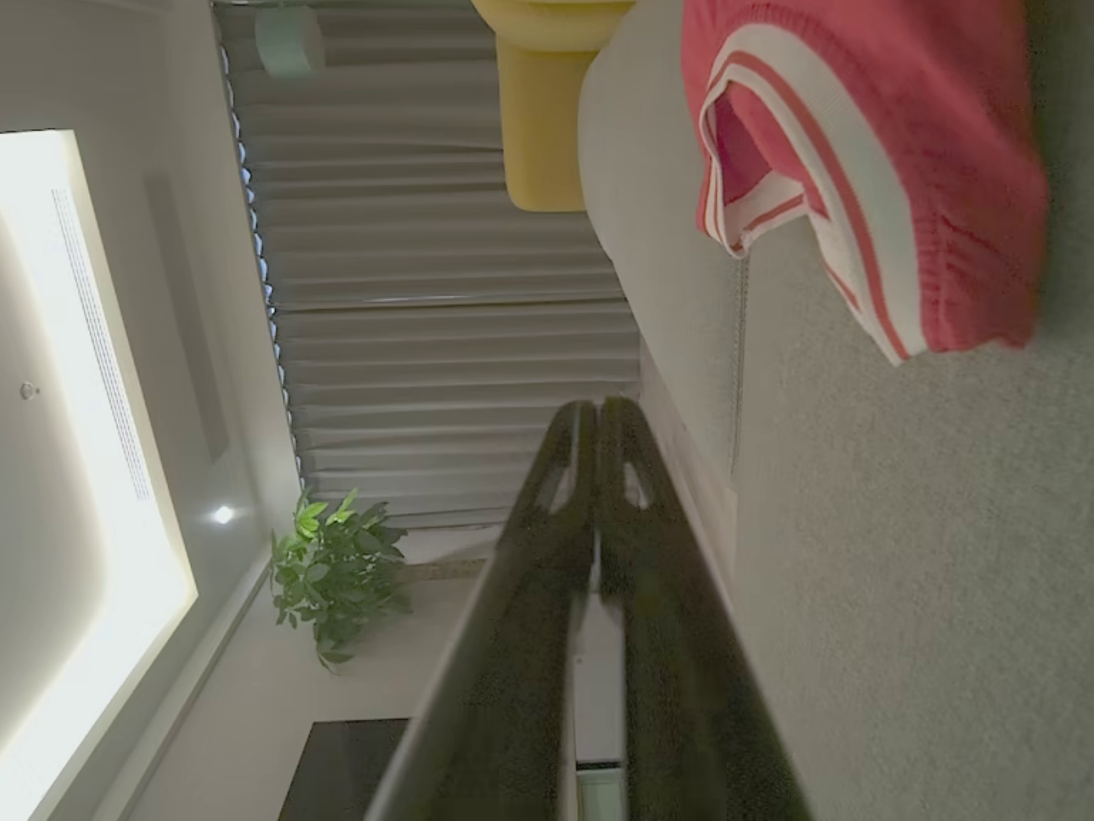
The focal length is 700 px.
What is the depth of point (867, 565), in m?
0.245
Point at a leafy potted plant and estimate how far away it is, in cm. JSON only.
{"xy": [335, 571], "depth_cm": 339.2}
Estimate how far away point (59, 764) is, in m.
2.680
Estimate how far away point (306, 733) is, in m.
2.985
